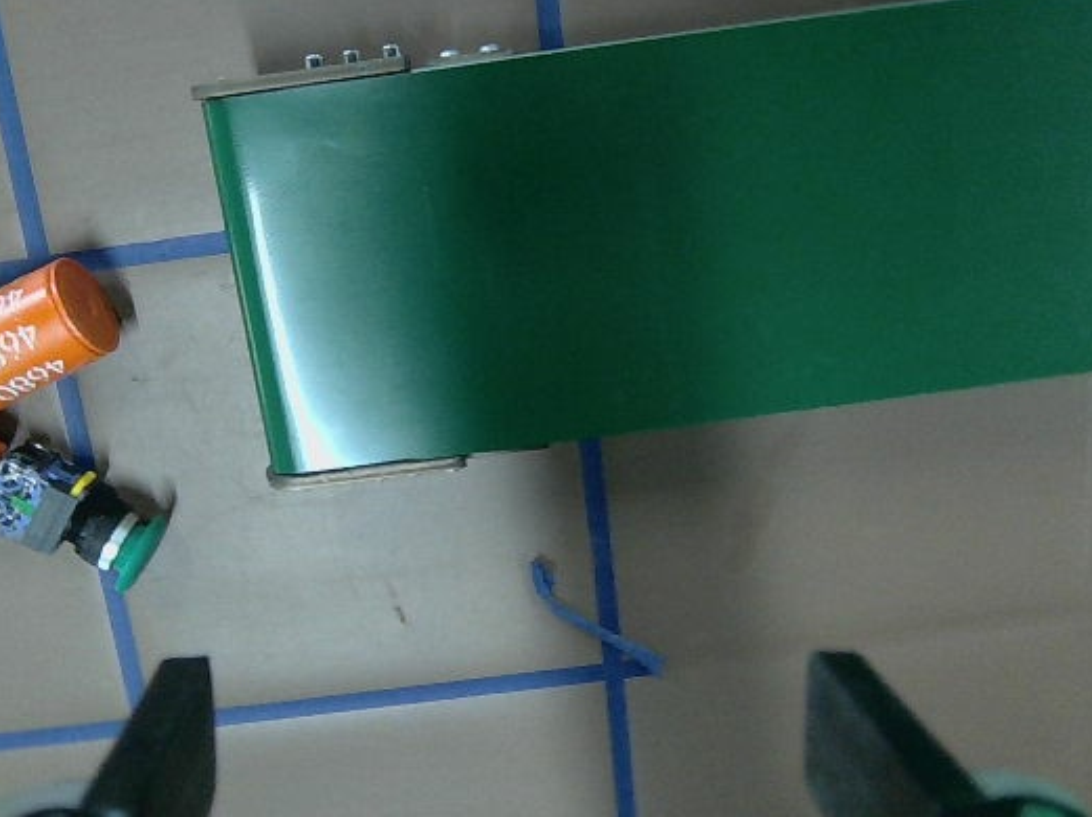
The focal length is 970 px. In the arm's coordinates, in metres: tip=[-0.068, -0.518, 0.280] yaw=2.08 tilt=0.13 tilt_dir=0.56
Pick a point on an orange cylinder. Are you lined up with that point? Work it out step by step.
Orange cylinder: at (26, 336)
Spot straight below the gripper: (468, 338)
Error right in the image: about -0.179 m
Error up in the image: about -0.004 m
Image right, in the arm's axes = (cos(yaw), sin(yaw)) = (cos(2.08), sin(2.08)) = (-0.487, 0.873)
Image up, in the arm's axes = (-sin(yaw), cos(yaw)) = (-0.873, -0.487)
Move = error right * image right + error up * image up = -0.179 * (-0.487, 0.873) + (-0.004) * (-0.873, -0.487) = (0.091, -0.154) m
Target = tip + move = (-0.068, -0.518) + (0.091, -0.154) = (0.023, -0.672) m
Length of the move = sqrt(0.091^2 + (-0.154)^2) = 0.179 m
Lined up (within 0.02 m)? 0.179 >= 0.02, so no
